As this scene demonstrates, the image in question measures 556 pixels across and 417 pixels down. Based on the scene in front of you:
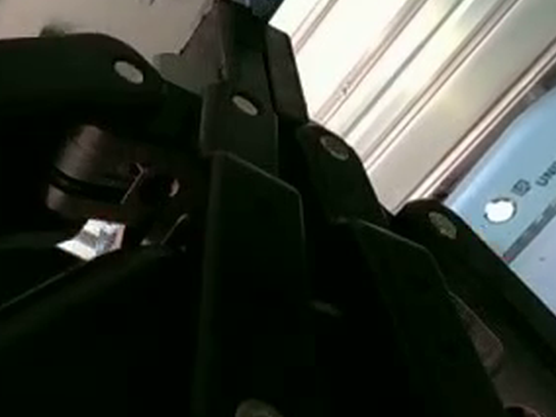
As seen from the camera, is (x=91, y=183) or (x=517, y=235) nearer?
(x=91, y=183)

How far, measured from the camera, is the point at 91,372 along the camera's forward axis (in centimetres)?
7.2

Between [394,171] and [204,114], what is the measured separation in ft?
1.19

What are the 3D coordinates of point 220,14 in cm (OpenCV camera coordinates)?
(-1.2, -3.9, 15.5)

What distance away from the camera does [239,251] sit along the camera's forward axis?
0.09m

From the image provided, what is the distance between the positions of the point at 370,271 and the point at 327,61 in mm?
336

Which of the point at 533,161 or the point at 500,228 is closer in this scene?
the point at 533,161

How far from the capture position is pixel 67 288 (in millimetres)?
79

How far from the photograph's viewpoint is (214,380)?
70mm

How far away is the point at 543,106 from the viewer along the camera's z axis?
40.8 centimetres

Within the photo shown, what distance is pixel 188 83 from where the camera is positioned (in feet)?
0.44

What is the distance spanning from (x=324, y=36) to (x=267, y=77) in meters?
0.28

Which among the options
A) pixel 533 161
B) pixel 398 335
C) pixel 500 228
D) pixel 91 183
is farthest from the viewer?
pixel 500 228

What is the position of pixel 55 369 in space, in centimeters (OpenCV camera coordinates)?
(-2.0, 1.4, 7.0)

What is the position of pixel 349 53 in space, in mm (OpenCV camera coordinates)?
(38, -84, 420)

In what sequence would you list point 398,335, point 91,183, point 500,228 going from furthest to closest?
point 500,228 → point 91,183 → point 398,335

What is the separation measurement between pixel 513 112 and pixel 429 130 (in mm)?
47

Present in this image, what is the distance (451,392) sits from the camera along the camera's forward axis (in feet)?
0.28

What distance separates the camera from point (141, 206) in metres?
0.12

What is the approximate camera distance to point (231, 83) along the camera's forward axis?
0.13 meters

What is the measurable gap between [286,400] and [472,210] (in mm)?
383

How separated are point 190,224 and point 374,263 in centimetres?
2.4
